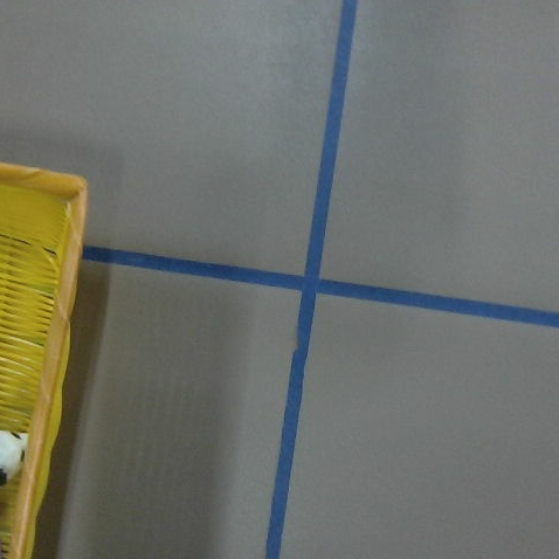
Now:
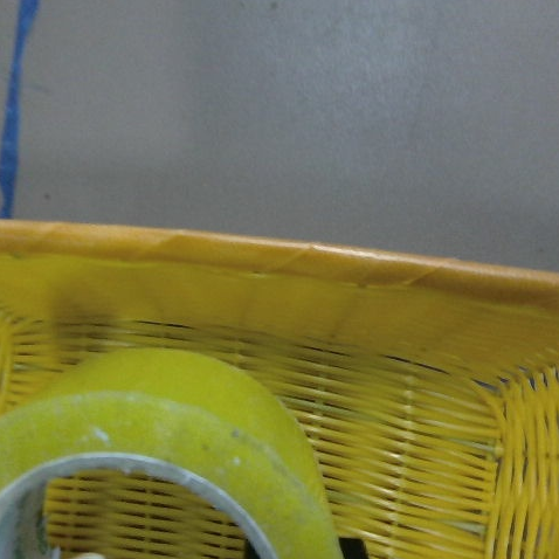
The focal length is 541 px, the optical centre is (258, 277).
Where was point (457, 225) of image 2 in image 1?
[55, 156]
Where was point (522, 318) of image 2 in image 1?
[18, 195]
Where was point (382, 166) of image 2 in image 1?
[12, 118]
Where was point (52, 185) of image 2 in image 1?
out of view
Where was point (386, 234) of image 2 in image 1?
[12, 161]
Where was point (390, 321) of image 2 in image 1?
out of view
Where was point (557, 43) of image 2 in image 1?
[123, 44]
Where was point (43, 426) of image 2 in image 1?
out of view
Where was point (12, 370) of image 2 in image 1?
out of view
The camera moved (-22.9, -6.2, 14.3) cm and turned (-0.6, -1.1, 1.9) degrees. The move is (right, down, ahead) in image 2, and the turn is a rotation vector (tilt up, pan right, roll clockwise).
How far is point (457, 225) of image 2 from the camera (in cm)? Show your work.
Match in image 1: (55, 156)
Lens distortion: small
Corrected for the turn = (55, 156) rotated by (0.6, 1.1, -1.9) degrees = (62, 158)
Parallax in x = 62 − 457 = -395 px
Pixels from centre = 62 − 258 = -196 px
Depth = (focal length × move right − pixels from centre × move ahead) / parallax = (541 × (-22.9) − (-196) × 14.3) / (-395) = (-12388.9 − (-2802.8)) / (-395) = -9586.1 / (-395) = 24.3 cm
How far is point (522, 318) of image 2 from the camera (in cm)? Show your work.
Match in image 1: (18, 195)
Lens distortion: small
Corrected for the turn = (18, 195) rotated by (0.6, 1.1, -1.9) degrees = (27, 198)
Parallax in x = 27 − 522 = -495 px
Pixels from centre = 27 − 258 = -231 px
Depth = (focal length × move right − pixels from centre × move ahead) / parallax = (541 × (-22.9) − (-231) × 14.3) / (-495) = (-12388.9 − (-3303.3)) / (-495) = -9085.6 / (-495) = 18.4 cm
